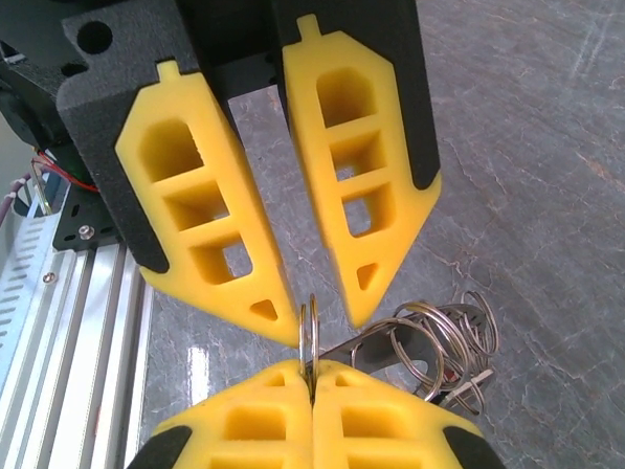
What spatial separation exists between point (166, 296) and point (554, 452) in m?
0.287

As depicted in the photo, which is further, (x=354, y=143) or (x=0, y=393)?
(x=0, y=393)

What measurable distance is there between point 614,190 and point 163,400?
0.388 m

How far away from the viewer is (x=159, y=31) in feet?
0.246

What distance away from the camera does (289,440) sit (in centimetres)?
6.1

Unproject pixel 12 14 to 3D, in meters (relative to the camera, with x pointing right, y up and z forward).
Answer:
(-0.055, 0.040, 0.074)

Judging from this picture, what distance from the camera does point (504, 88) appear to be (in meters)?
0.434

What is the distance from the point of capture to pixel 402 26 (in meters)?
0.078

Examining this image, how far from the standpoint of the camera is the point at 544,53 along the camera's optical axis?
46.1 centimetres

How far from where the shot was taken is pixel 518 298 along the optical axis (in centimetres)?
29.0

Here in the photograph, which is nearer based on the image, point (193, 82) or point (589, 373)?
point (193, 82)

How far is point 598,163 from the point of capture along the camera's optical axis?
35.3cm

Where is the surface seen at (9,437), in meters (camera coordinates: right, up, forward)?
(-0.209, -0.140, 0.284)

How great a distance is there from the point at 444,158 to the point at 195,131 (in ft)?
1.123

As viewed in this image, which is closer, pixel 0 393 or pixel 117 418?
pixel 117 418

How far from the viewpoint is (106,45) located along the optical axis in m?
0.078

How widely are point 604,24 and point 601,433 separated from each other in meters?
0.478

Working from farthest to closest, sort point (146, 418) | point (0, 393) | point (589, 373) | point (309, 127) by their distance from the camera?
point (0, 393)
point (146, 418)
point (589, 373)
point (309, 127)

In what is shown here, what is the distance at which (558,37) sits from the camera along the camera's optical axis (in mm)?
477

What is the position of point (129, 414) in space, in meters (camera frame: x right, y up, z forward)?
(-0.126, -0.124, 0.283)

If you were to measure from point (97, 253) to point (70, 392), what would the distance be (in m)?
0.126

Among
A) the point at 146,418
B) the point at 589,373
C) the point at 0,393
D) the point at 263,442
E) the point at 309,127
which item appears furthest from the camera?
the point at 0,393

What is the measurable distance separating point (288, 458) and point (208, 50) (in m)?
0.094
